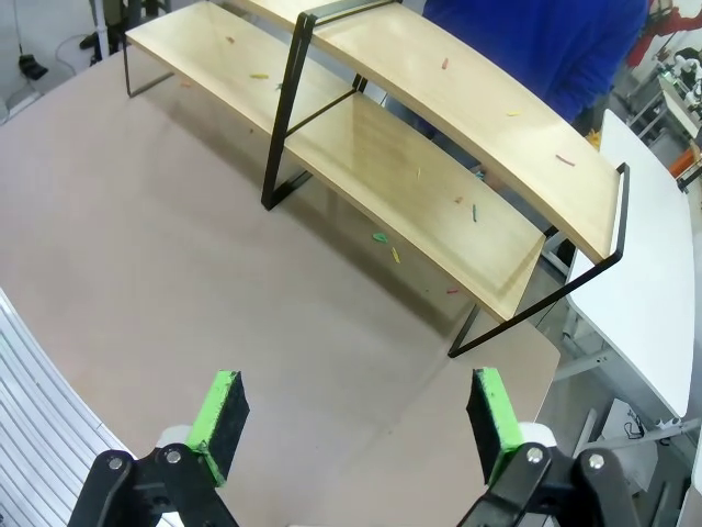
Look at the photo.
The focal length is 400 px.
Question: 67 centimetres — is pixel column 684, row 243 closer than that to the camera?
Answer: no

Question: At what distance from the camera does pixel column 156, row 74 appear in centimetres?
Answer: 72.8 centimetres

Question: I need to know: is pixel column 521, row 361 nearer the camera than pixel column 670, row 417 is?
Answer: yes

